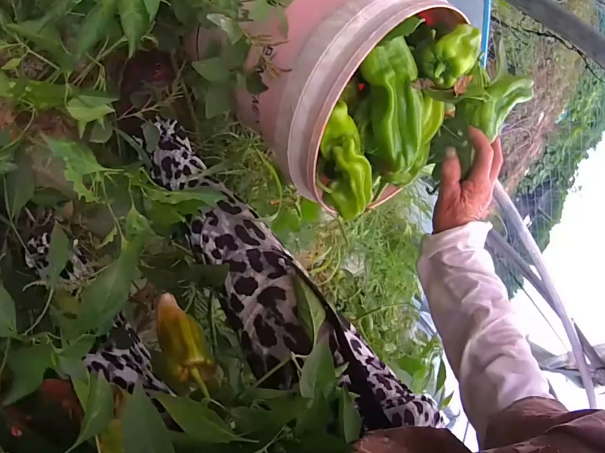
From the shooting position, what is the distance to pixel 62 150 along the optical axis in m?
0.283

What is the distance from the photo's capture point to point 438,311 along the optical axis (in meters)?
0.403

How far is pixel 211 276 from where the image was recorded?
0.485 m

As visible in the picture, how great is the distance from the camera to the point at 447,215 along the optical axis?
405 mm

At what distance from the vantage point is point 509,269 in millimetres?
1194

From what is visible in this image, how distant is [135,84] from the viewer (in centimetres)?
51.5

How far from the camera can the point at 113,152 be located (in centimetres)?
57.9

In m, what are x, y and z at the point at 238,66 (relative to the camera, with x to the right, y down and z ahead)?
(-0.070, -0.187, 0.414)

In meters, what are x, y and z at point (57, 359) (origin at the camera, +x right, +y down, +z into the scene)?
(-0.162, 0.094, 0.210)

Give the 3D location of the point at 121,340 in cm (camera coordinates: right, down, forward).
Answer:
(-24.8, 16.5, 47.7)

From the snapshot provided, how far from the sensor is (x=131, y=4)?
0.982 ft

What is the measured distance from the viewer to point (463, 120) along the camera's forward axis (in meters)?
0.449
